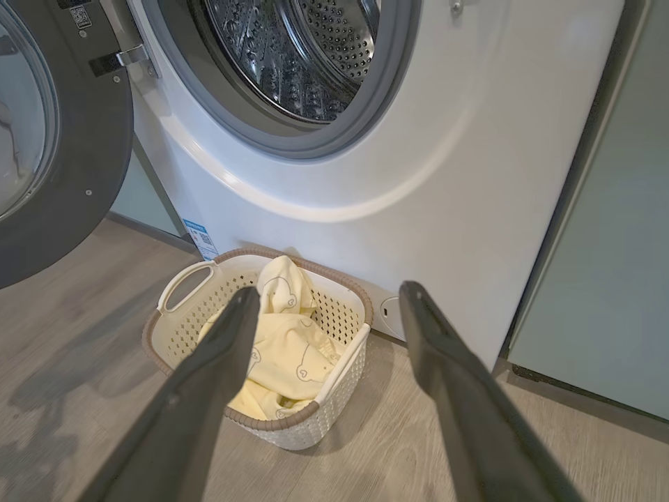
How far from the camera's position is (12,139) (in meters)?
0.378

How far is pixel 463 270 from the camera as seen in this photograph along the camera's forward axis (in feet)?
1.208

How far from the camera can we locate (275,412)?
38.7 centimetres

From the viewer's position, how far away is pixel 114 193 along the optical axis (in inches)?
18.39

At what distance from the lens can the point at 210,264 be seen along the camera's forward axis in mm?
535

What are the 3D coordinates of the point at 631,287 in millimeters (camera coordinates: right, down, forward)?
(251, 31, 284)

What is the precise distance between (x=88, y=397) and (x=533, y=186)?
721mm

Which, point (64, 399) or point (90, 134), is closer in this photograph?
point (90, 134)

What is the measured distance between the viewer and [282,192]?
466mm

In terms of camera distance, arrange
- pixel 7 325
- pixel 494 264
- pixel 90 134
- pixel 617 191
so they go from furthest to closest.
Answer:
pixel 7 325, pixel 90 134, pixel 494 264, pixel 617 191

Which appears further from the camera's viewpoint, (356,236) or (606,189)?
(356,236)

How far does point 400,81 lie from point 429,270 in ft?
0.673

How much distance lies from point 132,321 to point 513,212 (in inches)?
27.94

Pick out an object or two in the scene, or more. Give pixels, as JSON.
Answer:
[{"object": "perforated steel drum", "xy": [297, 56]}]

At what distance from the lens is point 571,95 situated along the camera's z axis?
219 mm

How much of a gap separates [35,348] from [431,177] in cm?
81.4

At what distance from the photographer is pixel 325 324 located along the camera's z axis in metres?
0.526

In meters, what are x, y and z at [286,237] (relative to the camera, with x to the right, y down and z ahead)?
(-0.074, -0.020, 0.504)
